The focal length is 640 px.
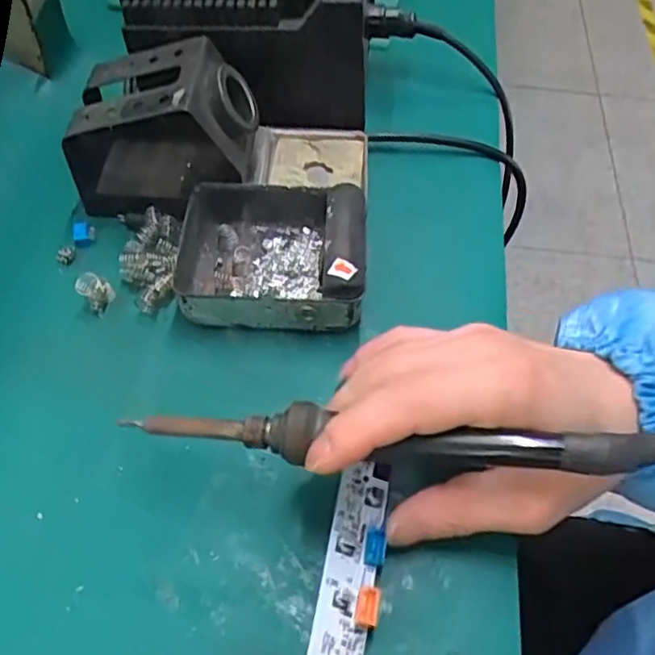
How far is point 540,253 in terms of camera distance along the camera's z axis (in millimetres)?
1359

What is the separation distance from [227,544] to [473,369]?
0.122m

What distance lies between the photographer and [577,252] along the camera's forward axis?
136.5cm

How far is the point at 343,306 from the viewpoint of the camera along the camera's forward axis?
303 mm

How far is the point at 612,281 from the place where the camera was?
1347 millimetres

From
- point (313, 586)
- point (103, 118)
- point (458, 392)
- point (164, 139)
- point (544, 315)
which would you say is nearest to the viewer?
point (458, 392)

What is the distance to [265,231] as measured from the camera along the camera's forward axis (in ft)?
1.180

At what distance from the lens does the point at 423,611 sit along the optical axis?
9.80 inches

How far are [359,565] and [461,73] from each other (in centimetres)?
34.5

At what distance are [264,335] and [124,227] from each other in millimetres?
111

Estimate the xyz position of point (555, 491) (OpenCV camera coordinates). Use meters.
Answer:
(0.085, 0.061, 0.238)

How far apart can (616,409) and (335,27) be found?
0.816 ft

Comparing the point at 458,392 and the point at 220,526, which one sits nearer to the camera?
the point at 458,392

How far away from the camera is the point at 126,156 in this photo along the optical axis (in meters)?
0.403

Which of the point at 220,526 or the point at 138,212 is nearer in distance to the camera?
the point at 220,526

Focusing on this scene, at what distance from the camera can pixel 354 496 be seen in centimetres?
26.3

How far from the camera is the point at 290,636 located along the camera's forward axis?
23.9cm

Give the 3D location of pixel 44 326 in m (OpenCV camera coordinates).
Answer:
(-0.145, -0.001, 0.327)

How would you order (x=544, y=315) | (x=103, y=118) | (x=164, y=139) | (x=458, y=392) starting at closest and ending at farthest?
(x=458, y=392) → (x=103, y=118) → (x=164, y=139) → (x=544, y=315)

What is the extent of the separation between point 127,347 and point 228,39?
0.603 ft

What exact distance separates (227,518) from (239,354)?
81mm

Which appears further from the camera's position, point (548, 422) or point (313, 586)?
point (313, 586)

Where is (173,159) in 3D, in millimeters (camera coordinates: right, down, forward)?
(-95, -104, 395)
